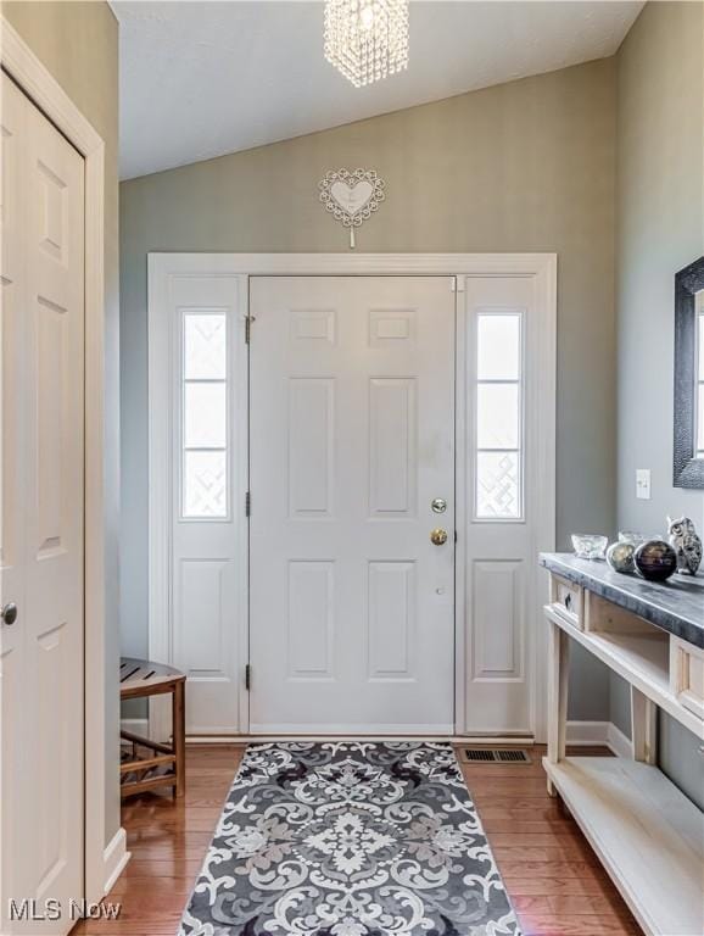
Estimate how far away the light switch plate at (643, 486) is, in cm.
251.2
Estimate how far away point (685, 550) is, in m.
1.883
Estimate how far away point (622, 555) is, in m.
1.942
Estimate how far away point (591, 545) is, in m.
2.256
